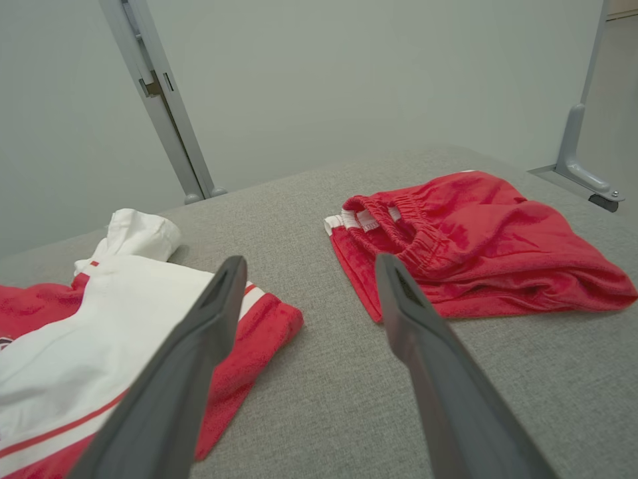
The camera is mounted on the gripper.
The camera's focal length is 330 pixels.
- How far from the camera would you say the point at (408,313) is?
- 8.5 centimeters
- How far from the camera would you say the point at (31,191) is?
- 68.0 centimeters
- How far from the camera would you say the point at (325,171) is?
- 45.8 centimeters
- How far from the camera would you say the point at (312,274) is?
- 27.8 centimeters
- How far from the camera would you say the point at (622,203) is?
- 96.3 centimeters
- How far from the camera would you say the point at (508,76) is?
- 80.0 centimeters
